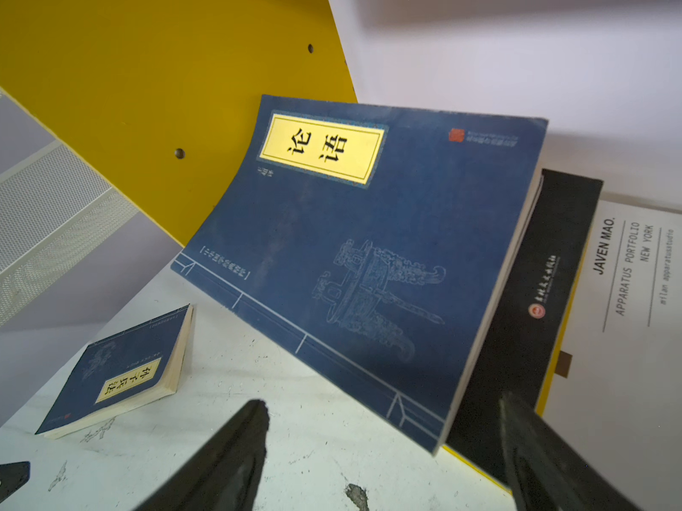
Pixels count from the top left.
The remaining forward travel before the fingers are even with the yellow label @ column 328, row 147 is 116 mm.
The remaining forward travel before the fingers are even with the navy book @ column 354, row 245 is 66 mm.
The gripper is lined up with the navy book @ column 354, row 245 once it moves 11 mm to the left and 24 mm up.
To line the gripper up with the yellow label @ column 328, row 147, it should move 28 mm to the left and 60 mm up.
